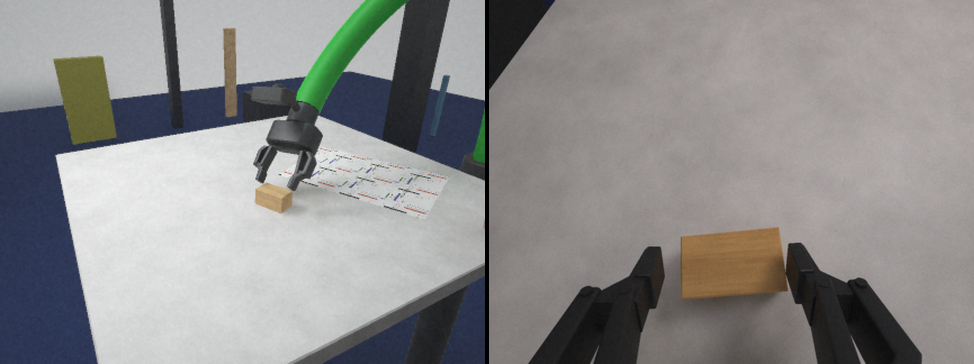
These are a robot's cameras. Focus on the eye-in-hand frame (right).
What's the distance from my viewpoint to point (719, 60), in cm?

23.9 centimetres, roughly.

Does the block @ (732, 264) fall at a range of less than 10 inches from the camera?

Yes

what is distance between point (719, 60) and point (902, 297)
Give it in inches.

roughly 9.0 inches

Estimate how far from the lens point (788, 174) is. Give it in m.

Looks like 0.194 metres.

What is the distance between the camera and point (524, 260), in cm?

Looks like 19.3 centimetres.

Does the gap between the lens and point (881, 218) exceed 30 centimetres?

No

